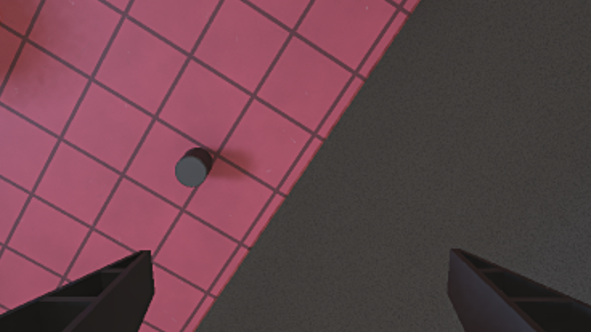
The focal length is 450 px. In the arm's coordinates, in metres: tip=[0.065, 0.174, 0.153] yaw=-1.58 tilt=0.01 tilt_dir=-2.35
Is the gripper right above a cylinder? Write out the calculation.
Cylinder: at (193, 167)
Spot straight below the gripper: (295, 160)
Gap right in the picture ≈ -0.063 m
Gap up in the picture ≈ 0.003 m
Picture right, in the arm's axes = (cos(yaw), sin(yaw)) = (cos(-1.58), sin(-1.58)) = (-0.009, -1.000)
Picture up, in the arm's axes = (-sin(yaw), cos(yaw)) = (1.000, -0.009)
Move = gap right × picture right + gap up × picture up = -0.063 × (-0.009, -1.000) + 0.003 × (1.000, -0.009) = (0.004, 0.063) m
New position = tip + move = (0.065, 0.174) + (0.004, 0.063) = (0.069, 0.237) m
Distance to move = √(0.004² + 0.063²) = 0.063 m
Lined up (within 0.02 m)? 0.063 ≥ 0.02, so no
